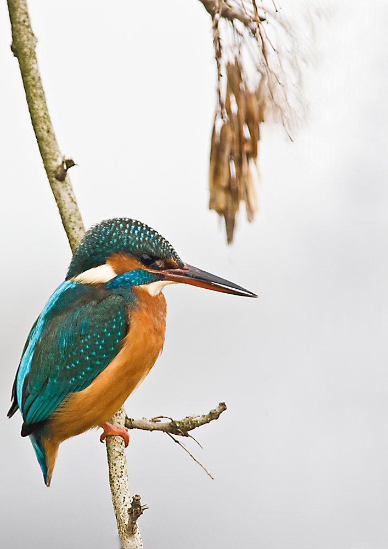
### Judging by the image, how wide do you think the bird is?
5.4cm

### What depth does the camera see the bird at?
37.1cm

